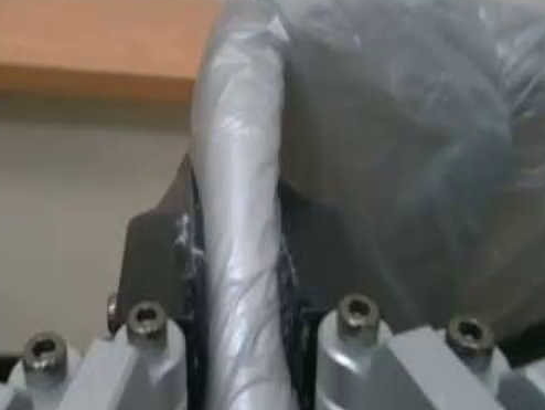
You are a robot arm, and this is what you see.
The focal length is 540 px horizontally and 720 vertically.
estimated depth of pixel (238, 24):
148 mm
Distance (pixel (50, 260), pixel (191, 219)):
261 mm
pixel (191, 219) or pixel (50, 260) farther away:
Pixel (50, 260)
